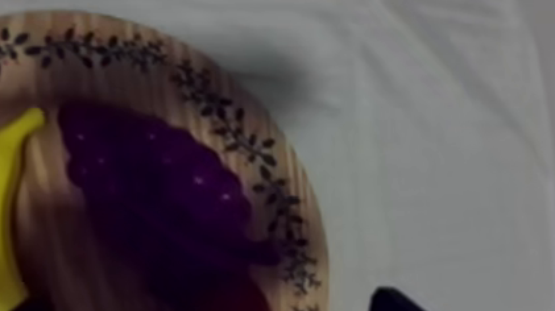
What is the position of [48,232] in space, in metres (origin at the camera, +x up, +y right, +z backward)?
(-0.039, -0.118, -0.243)

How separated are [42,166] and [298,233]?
0.143 metres

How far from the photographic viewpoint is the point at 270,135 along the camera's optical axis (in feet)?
0.929

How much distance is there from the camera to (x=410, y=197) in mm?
320

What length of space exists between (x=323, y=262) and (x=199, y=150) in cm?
10.0

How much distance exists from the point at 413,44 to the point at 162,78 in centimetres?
17.1

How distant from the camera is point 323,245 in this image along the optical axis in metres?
0.286

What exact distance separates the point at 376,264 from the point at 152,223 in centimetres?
14.8

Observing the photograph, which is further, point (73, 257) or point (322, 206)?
point (322, 206)

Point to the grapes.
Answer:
(150, 197)

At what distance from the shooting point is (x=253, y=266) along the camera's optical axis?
271mm

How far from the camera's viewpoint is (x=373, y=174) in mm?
312

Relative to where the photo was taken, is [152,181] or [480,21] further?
[480,21]

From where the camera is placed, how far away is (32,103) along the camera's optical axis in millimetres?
244

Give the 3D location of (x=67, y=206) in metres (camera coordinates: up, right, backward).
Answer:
(-0.025, -0.108, -0.248)

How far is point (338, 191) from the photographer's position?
0.991ft

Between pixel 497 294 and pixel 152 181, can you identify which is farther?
pixel 497 294

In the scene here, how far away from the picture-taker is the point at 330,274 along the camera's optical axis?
294 millimetres
